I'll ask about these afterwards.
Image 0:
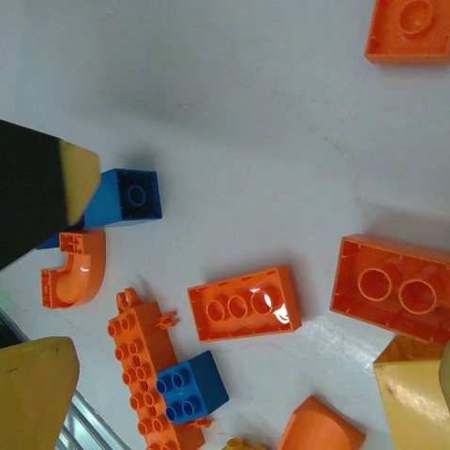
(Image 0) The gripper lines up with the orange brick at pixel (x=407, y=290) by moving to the right.
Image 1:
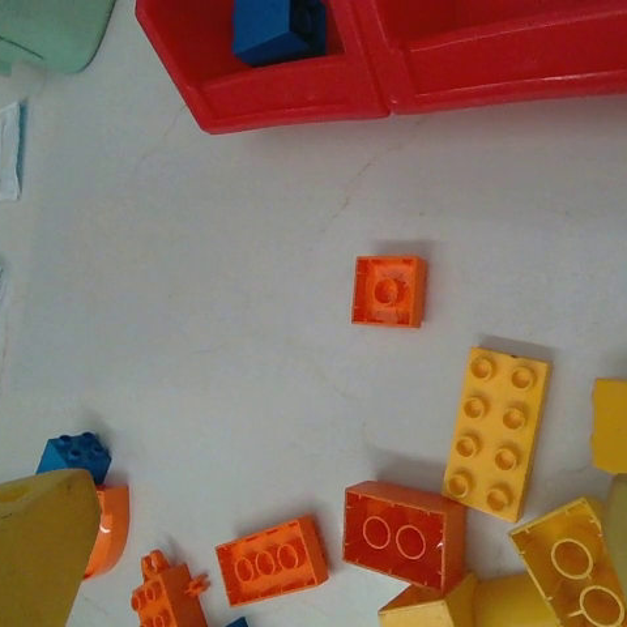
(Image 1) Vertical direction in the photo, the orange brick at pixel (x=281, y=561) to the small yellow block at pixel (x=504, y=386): up.
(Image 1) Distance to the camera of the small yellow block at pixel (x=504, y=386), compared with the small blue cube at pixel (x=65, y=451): closer.
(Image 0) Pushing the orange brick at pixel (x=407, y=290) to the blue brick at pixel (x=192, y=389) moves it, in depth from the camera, farther
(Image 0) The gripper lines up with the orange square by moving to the right.
